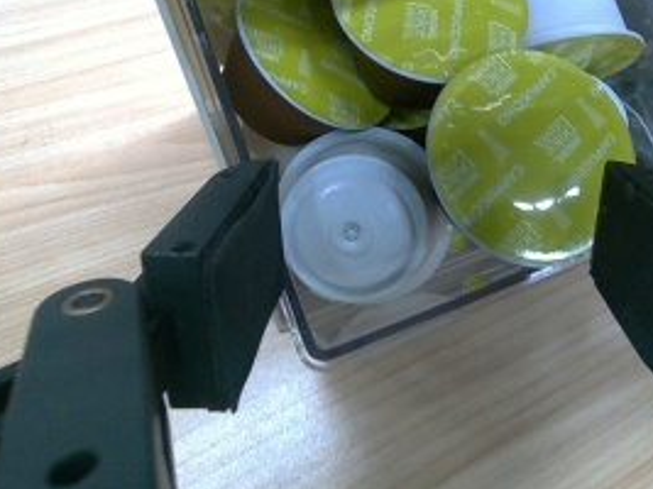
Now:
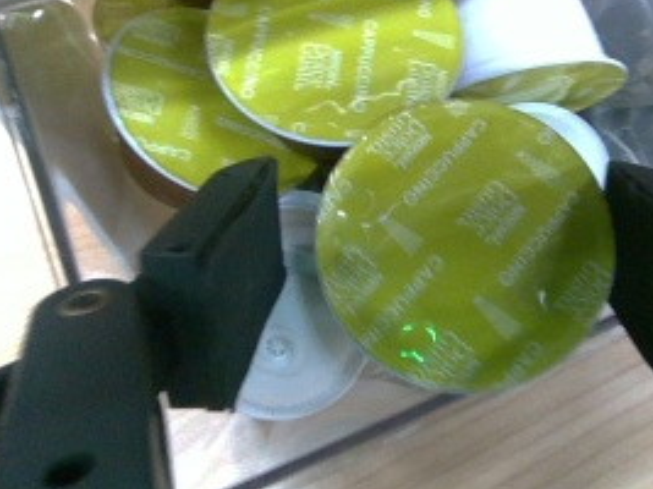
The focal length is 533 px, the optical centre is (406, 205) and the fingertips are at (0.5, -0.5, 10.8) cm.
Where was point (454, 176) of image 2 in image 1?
[533, 108]
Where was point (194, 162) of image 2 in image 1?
[310, 94]
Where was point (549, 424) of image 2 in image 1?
[560, 343]
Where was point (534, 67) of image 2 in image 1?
[578, 36]
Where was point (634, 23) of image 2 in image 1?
[641, 12]
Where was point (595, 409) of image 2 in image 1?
[598, 333]
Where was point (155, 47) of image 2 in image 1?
[270, 1]
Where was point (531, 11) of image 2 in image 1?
out of view
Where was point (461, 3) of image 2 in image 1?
out of view
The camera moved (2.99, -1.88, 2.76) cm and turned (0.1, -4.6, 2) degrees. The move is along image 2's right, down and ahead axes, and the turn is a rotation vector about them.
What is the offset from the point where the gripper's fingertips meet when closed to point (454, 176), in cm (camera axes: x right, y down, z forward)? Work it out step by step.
Match in image 1: (533, 108)
Lens distortion: small
Corrected for the turn = (533, 108) rotated by (-0.1, 4.6, -2) degrees = (576, 102)
Parallax in x = 576 - 454 = 122 px
Pixels from centre = 576 - 406 = 170 px
Depth = (focal length * move right - pixels from centre * move ahead) / parallax = (533 * 2.99 - 170 * 2.76) / 122 = (1593.67 - 469.2) / 122 = 1124.47 / 122 = 9.2 cm
Right of the camera = (x - centre x) * depth / focal length = (454 - 406) * 9.2 / 533 = 0.8 cm
Down from the camera = (y - centre y) * depth / focal length = (176 - 205) * 9.2 / 533 = -0.5 cm
Offset = (right, down, depth) - fingertips = (0.8, -0.5, 9.2) - (0.5, -0.5, 10.8) = (0.3, 0.0, -1.6) cm
Would the fingertips close on that exact spot? yes
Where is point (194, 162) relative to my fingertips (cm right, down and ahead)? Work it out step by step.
Match in image 1: (310, 94)
Lens distortion: small
Corrected for the turn = (310, 94) rotated by (-0.1, 4.6, -2) degrees = (350, 99)
Parallax in x = 350 - 194 = 156 px
Pixels from centre = 350 - 406 = -56 px
Depth = (focal length * move right - pixels from centre * move ahead) / parallax = (533 * 2.99 - (-56) * 2.76) / 156 = (1593.67 - (-154.56)) / 156 = 1748.23 / 156 = 11.2 cm
Right of the camera = (x - centre x) * depth / focal length = (194 - 406) * 11.2 / 533 = -4.5 cm
Down from the camera = (y - centre y) * depth / focal length = (162 - 205) * 11.2 / 533 = -0.9 cm
Offset = (right, down, depth) - fingertips = (-4.5, -0.9, 11.2) - (0.5, -0.5, 10.8) = (-5.0, -0.4, 0.4) cm
Would the fingertips close on that exact spot? maybe
